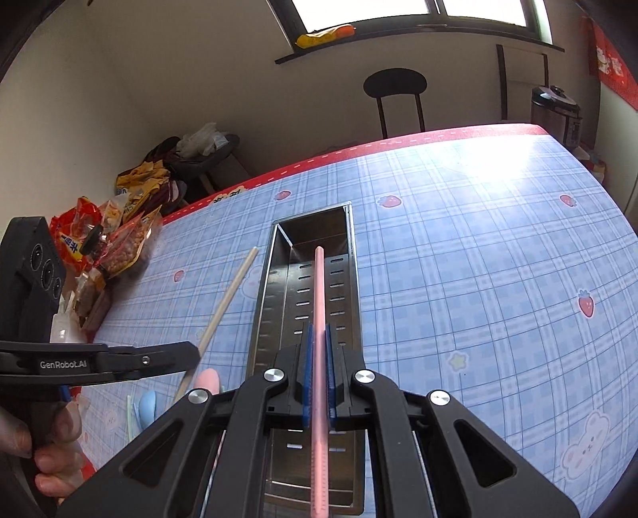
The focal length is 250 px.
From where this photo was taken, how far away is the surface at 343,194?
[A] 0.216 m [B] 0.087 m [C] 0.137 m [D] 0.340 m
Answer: D
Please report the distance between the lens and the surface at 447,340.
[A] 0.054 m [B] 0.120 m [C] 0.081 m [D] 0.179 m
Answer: D
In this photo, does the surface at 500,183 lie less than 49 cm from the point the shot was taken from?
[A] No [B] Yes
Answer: B
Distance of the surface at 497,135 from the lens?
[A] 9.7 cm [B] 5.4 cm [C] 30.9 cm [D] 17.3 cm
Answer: C
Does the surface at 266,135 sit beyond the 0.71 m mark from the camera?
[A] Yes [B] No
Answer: A
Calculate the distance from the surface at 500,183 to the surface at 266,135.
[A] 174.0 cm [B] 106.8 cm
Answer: B
